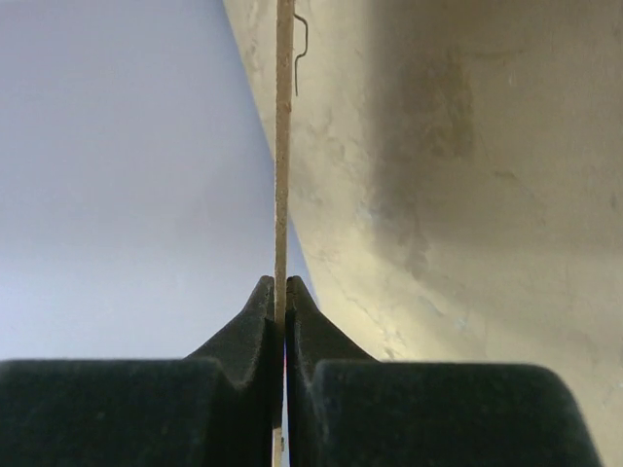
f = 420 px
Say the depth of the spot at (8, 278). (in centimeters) Maybe 54.4 cm.
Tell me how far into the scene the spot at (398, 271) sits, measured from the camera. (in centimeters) 46.3 cm from the camera.
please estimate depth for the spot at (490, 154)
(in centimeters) 30.6 cm, roughly.
